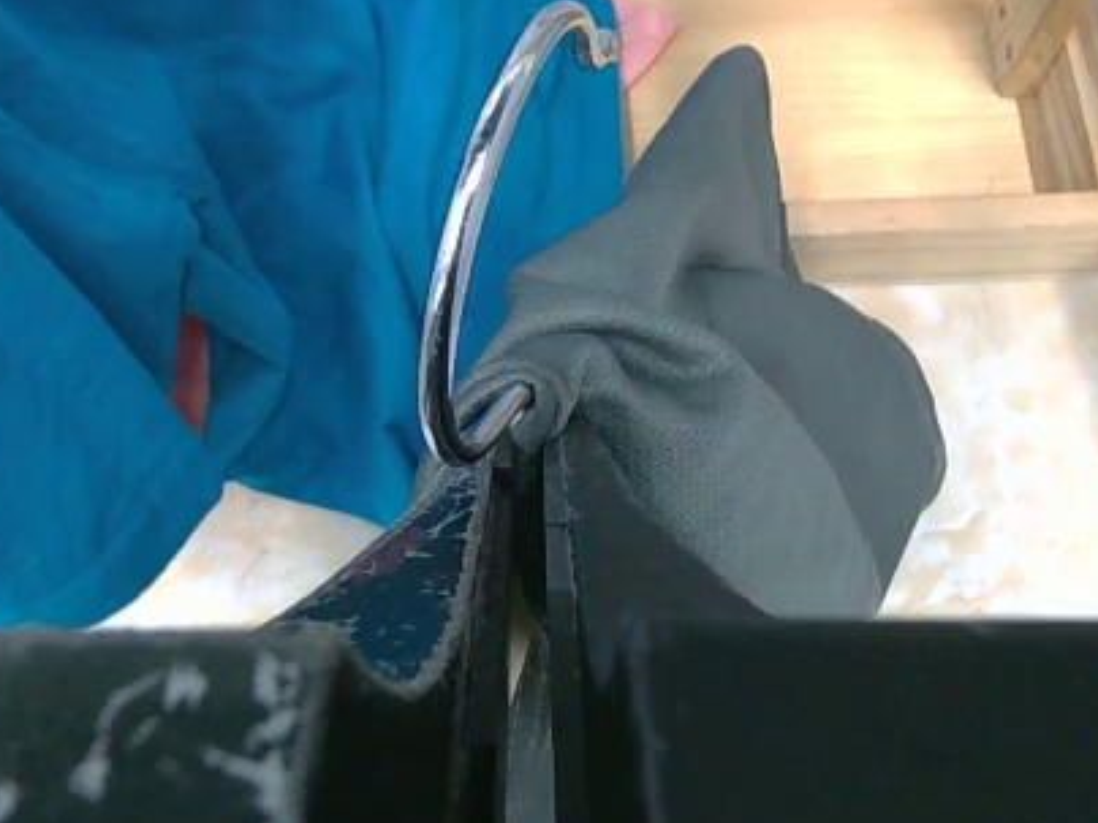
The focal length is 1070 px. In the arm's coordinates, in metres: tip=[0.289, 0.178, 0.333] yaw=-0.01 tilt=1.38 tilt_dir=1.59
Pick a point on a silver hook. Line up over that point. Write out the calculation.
Silver hook: pixel (449, 444)
Going straight down, the gripper lands at: (541, 446)
Error right in the picture ≈ -0.009 m
Error up in the picture ≈ -0.008 m
Picture right, in the arm's axes = (cos(yaw), sin(yaw)) = (cos(-0.01), sin(-0.01)) = (1.000, -0.010)
Picture up, in the arm's axes = (-sin(yaw), cos(yaw)) = (0.010, 1.000)
Move = error right × picture right + error up × picture up = -0.009 × (1.000, -0.010) + (-0.008) × (0.010, 1.000) = (-0.009, -0.008) m
New position = tip + move = (0.289, 0.178) + (-0.009, -0.008) = (0.280, 0.170) m
Distance to move = √((-0.009)² + (-0.008)²) = 0.012 m
Lined up before the move (within 0.02 m)? 0.012 < 0.02, so yes
